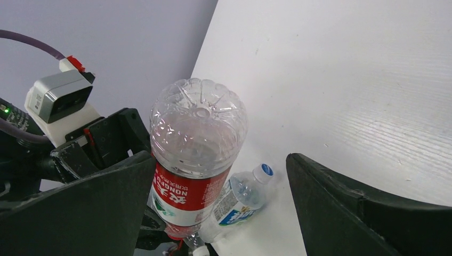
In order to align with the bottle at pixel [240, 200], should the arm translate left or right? right
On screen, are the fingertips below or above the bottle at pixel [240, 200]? above
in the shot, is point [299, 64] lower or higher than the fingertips higher
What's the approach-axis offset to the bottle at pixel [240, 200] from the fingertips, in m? 0.070 meters
